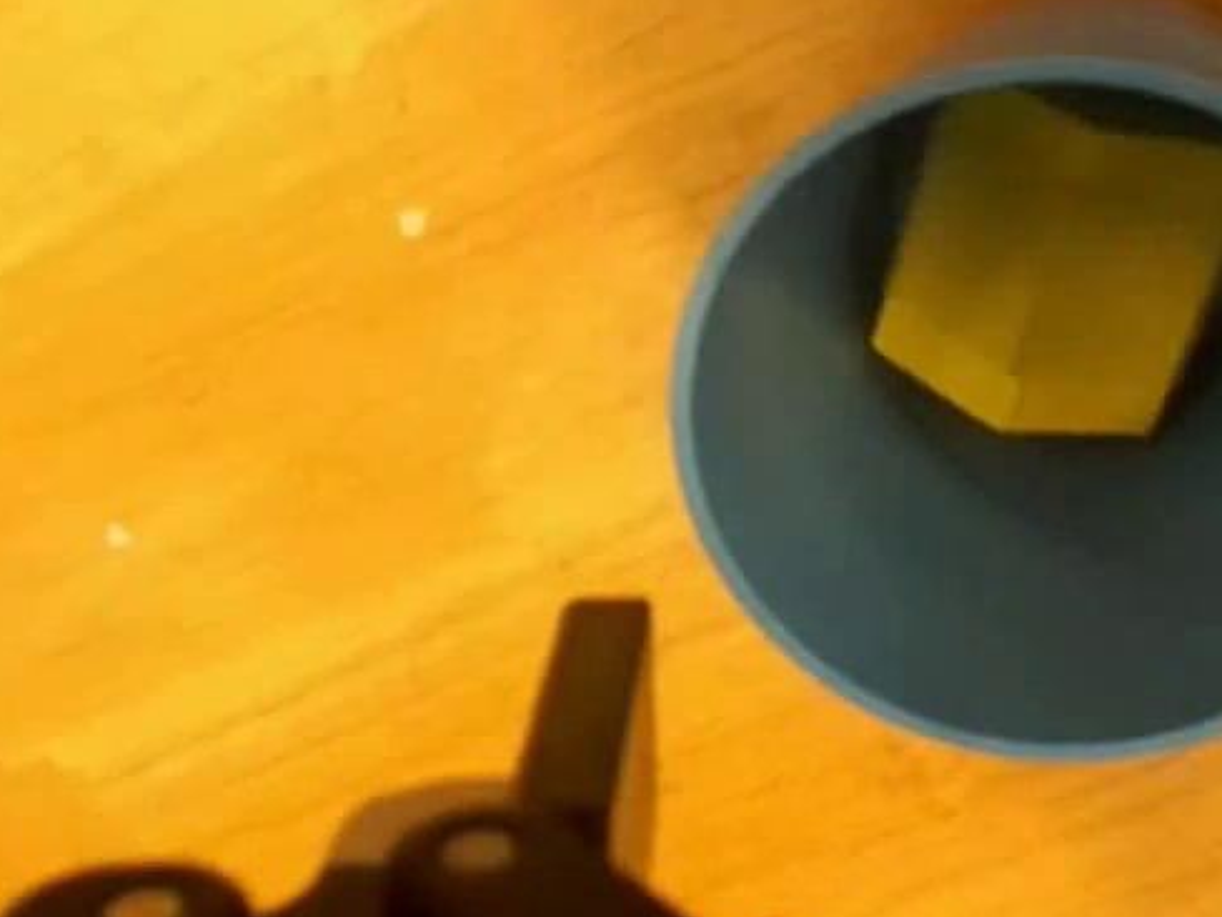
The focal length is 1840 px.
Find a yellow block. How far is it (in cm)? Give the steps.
Position in the image: (1075, 231)
Endpoints: (1015, 432), (1106, 127)
Size in pixels = sqrt((1106 - 1015)^2 + (432 - 127)^2) = 318 px
Actual size: about 4.0 cm
Distance from the camera = focal length * actual size / size in pixels = 1840 * 4.0 / 318 = 23.1 cm
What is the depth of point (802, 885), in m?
0.333
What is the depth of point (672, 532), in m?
0.308
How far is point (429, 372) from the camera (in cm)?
30.4
